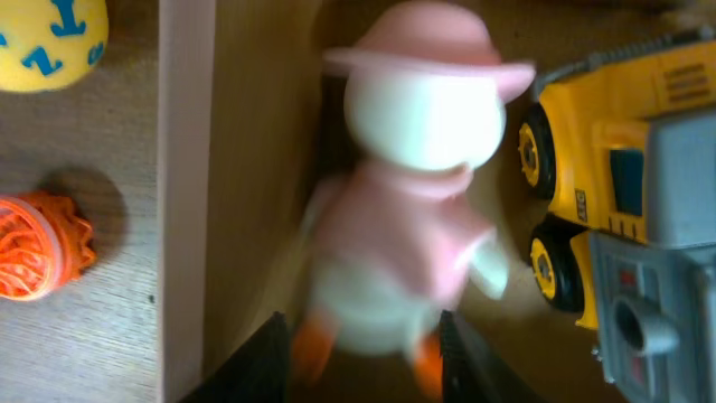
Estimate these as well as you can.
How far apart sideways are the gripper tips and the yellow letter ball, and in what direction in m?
left by 0.109 meters
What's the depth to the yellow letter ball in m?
~0.129 meters
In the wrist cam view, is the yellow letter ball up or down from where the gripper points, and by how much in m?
up by 0.073 meters
